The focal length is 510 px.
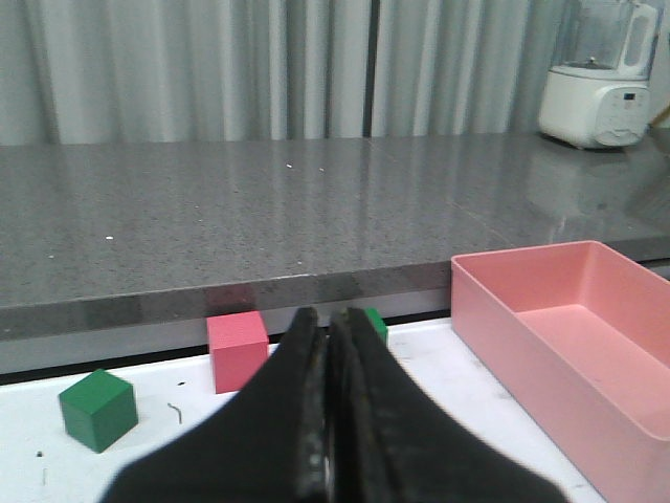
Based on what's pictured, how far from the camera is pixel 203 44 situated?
107.9cm

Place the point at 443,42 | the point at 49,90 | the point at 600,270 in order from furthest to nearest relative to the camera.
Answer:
the point at 443,42
the point at 49,90
the point at 600,270

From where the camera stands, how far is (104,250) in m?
0.647

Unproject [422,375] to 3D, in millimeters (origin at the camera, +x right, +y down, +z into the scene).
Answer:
(101, 171, 600)

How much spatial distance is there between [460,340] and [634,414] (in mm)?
203

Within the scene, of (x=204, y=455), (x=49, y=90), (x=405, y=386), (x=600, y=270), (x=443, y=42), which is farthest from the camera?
(x=443, y=42)

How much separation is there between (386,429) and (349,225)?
68.9 cm

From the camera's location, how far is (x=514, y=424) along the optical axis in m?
0.536

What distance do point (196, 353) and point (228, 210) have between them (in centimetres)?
24.5

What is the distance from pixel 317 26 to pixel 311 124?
213 millimetres

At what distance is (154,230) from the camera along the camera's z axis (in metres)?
0.709

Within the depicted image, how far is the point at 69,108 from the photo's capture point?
103.0cm

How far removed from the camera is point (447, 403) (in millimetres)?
558

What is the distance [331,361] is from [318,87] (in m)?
1.114

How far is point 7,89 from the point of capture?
0.984 m

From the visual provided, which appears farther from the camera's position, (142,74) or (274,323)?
(142,74)

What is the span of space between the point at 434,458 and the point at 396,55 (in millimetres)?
1226

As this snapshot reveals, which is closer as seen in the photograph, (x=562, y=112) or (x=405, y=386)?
(x=405, y=386)

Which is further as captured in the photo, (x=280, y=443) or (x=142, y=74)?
(x=142, y=74)

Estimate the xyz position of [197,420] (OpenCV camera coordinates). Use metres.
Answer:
(-0.141, 0.195, 0.525)

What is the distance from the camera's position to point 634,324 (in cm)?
68.3

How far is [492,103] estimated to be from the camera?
135.6cm

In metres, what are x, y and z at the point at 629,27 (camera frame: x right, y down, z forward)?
(0.656, -0.447, 1.156)
